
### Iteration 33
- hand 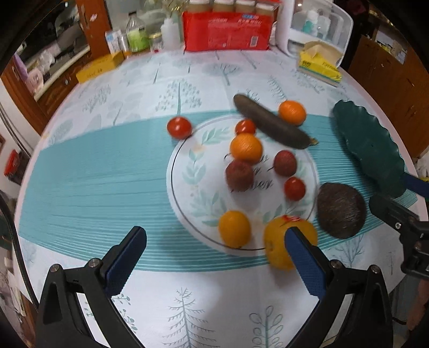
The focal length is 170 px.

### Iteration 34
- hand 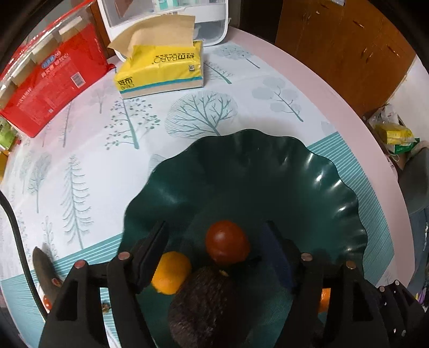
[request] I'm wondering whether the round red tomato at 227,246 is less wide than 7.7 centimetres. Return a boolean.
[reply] True
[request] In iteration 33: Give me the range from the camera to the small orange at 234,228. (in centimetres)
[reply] Approx. 14.6 centimetres.
